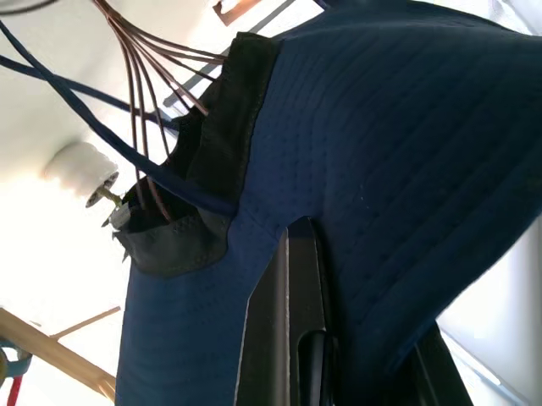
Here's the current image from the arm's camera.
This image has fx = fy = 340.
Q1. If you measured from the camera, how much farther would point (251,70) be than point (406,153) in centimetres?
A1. Close to 7.7 cm.

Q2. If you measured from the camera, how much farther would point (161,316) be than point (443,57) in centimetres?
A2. Close to 6.2 cm.

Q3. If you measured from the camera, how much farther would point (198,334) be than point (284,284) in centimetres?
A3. Close to 5.8 cm.

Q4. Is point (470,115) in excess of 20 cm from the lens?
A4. No.

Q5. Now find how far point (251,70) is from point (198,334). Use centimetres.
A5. Best guess: 11.2 cm.

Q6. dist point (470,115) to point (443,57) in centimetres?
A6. Roughly 2.0 cm.

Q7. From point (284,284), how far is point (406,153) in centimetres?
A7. Just about 3.7 cm.

